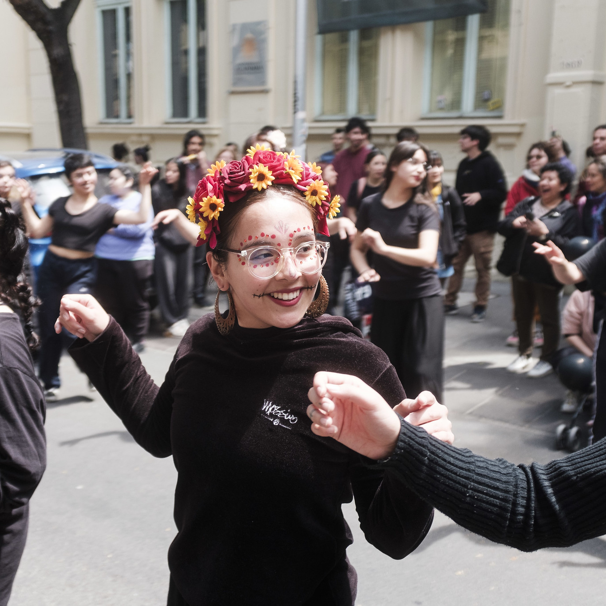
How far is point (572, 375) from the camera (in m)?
5.238
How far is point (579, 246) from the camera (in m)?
5.477
